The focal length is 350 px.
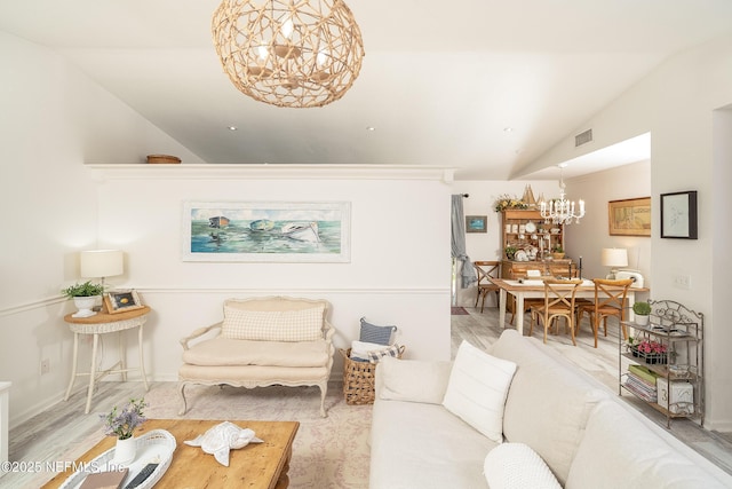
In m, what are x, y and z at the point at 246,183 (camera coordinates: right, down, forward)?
(-1.17, -0.59, 3.45)

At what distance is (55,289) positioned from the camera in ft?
9.77

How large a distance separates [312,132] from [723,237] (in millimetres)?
3943

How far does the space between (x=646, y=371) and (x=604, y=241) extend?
3.38 metres

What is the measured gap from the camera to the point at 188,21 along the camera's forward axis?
257cm

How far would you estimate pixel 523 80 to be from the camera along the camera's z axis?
134 inches

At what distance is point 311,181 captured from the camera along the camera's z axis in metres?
3.45

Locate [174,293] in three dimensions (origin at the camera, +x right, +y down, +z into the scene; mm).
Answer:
(-1870, 480, 3453)

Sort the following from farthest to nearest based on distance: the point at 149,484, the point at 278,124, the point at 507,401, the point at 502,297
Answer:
the point at 502,297, the point at 278,124, the point at 507,401, the point at 149,484

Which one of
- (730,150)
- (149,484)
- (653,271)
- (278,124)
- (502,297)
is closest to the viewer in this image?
(149,484)

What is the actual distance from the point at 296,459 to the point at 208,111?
348 centimetres

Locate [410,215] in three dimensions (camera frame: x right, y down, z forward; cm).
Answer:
(43, -28, 344)

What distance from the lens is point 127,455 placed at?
1491 millimetres

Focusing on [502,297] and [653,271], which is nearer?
[653,271]

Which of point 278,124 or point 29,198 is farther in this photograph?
point 278,124

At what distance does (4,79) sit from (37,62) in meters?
0.34

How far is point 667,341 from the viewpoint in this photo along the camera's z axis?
106 inches

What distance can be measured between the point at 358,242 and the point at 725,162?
285cm

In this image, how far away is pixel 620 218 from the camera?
523 centimetres

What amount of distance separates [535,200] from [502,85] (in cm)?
365

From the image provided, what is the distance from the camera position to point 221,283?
3459 millimetres

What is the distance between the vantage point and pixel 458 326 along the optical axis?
5.31m

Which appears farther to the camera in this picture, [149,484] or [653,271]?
[653,271]
